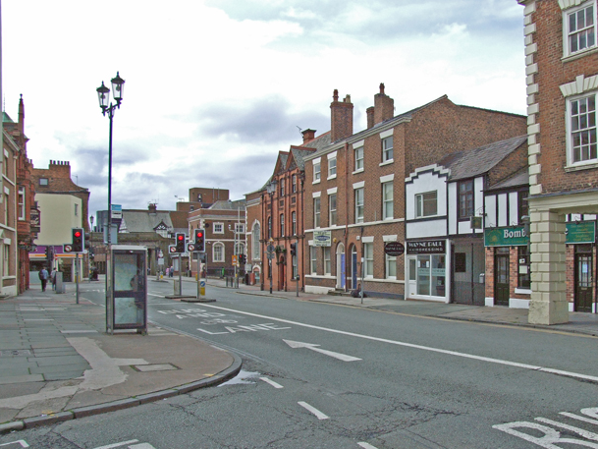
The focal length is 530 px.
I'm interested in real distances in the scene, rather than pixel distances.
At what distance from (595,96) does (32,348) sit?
1621cm

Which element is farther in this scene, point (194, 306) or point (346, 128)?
point (346, 128)

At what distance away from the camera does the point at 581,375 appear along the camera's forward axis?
885 cm

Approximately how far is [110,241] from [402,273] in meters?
16.5

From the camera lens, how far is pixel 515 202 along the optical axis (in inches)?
866

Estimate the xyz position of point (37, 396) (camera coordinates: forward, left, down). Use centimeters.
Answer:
(747, 365, 240)

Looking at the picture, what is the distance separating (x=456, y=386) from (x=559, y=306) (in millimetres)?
9868

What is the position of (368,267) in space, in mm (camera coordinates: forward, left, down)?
(32894, -4301, 2663)

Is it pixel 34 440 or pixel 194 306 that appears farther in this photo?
pixel 194 306

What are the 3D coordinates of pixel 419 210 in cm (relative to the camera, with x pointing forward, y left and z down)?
(2814, -637, -73)

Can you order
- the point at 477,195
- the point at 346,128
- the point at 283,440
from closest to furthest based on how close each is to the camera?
the point at 283,440
the point at 477,195
the point at 346,128

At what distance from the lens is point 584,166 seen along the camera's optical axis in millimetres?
15446

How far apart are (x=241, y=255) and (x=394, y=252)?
49509 millimetres

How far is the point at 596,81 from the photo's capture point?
15.2 metres

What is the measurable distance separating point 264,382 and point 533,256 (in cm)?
1144

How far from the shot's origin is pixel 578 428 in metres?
6.03

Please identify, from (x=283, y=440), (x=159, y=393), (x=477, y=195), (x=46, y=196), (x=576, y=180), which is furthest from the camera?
(x=46, y=196)

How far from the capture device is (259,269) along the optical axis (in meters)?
54.8

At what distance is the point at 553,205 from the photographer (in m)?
16.3

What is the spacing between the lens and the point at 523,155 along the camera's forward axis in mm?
24112

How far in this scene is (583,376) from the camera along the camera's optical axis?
28.8ft

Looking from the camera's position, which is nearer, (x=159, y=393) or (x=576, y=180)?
(x=159, y=393)

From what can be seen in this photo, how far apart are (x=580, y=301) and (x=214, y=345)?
14.0 metres
